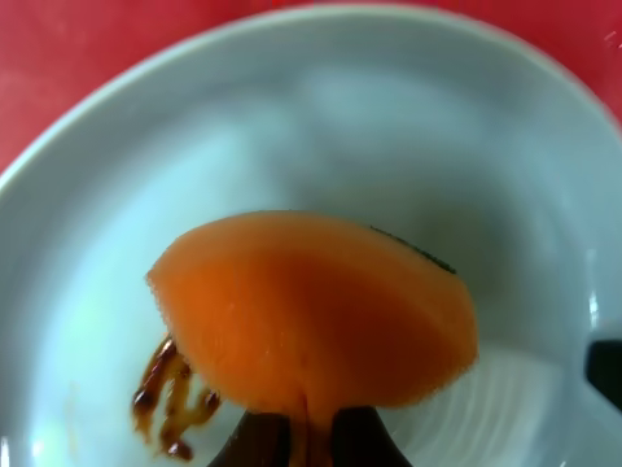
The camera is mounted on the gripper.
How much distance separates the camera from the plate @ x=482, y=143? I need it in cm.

Approx. 10.7cm

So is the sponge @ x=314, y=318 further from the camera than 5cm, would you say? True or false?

True

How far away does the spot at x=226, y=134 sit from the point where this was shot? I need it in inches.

Approx. 3.6in

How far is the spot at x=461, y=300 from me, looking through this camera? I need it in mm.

Approx. 115mm

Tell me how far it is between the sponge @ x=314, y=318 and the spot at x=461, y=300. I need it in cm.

Approx. 5.7cm

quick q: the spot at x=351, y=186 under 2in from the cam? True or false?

False

